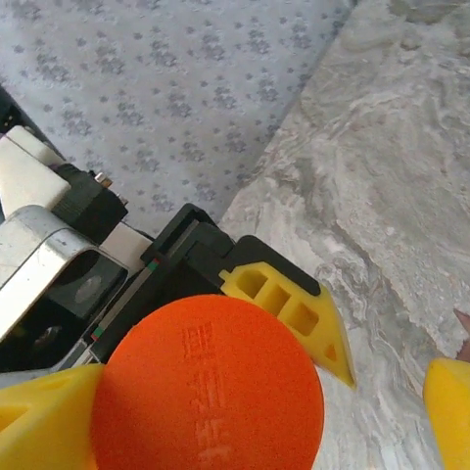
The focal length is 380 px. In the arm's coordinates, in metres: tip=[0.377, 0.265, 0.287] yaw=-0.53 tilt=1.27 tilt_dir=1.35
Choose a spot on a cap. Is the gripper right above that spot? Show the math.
Cap: at (207, 386)
Spot straight below the gripper: (270, 380)
Offset right in the picture ≈ -0.001 m
Offset up in the picture ≈ -0.005 m
Picture right, in the arm's axes = (cos(yaw), sin(yaw)) = (cos(-0.53), sin(-0.53)) = (0.863, -0.506)
Picture up, in the arm's axes = (-sin(yaw), cos(yaw)) = (0.506, 0.863)
Move = offset right · picture right + offset up · picture up = -0.001 · (0.863, -0.506) + (-0.005) · (0.506, 0.863) = (-0.003, -0.004) m
Target = tip + move = (0.377, 0.265) + (-0.003, -0.004) = (0.374, 0.261) m
Length of the move = √((-0.003)² + (-0.004)²) = 0.005 m
Lined up (within 0.02 m)? 0.005 < 0.02, so yes
